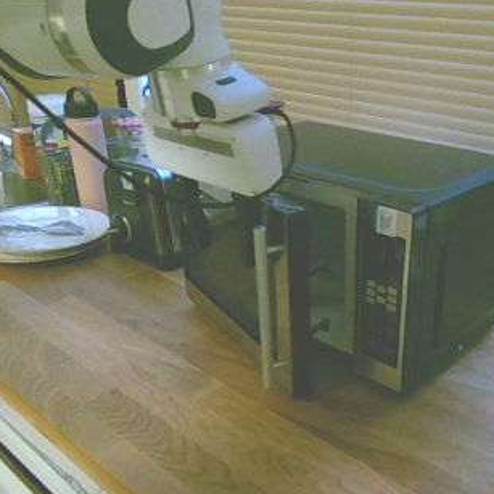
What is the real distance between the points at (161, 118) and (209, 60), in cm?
10.2
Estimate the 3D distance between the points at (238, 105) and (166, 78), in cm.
7.8
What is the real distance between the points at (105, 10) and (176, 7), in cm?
6.6
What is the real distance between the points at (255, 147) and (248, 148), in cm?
0.8
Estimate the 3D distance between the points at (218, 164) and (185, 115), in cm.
5.9
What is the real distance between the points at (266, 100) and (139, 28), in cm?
13.8
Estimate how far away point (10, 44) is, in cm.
55.4
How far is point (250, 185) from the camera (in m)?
0.64
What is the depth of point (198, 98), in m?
0.60
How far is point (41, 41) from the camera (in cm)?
53.5
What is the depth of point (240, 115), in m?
0.60
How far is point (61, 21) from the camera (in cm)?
51.1
